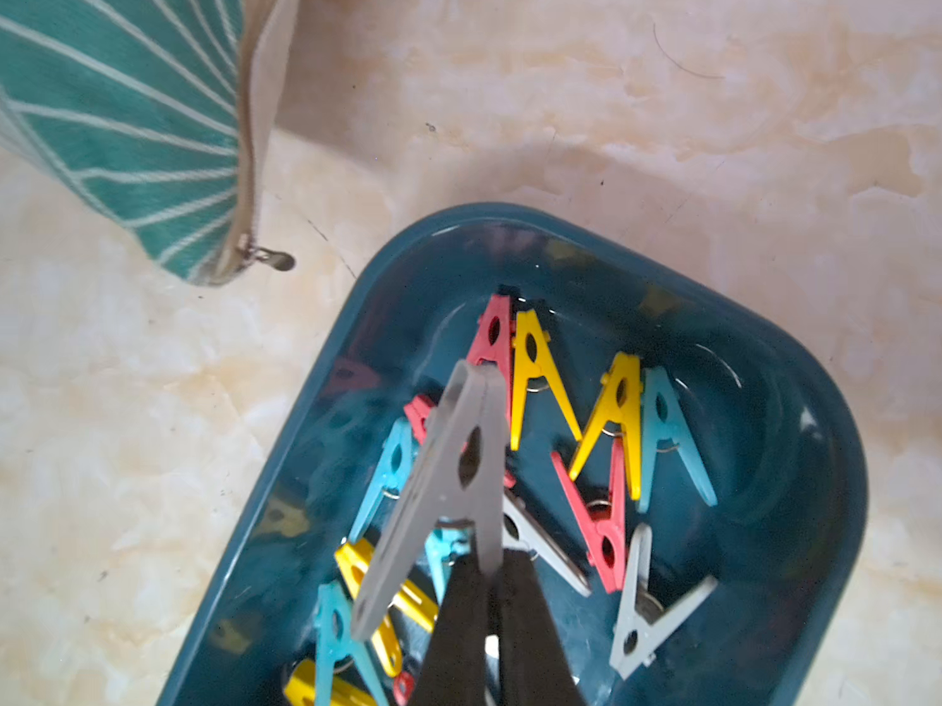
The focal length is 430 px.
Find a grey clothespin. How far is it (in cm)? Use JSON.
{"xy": [456, 483], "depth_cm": 9.2}
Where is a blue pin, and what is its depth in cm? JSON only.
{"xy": [334, 644], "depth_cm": 18.5}
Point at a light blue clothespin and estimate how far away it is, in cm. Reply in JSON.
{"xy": [662, 428], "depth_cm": 17.9}
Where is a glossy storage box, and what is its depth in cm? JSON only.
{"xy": [768, 415], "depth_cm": 14.8}
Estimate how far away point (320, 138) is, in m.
0.219
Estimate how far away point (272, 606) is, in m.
0.180
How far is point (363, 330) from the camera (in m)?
0.153
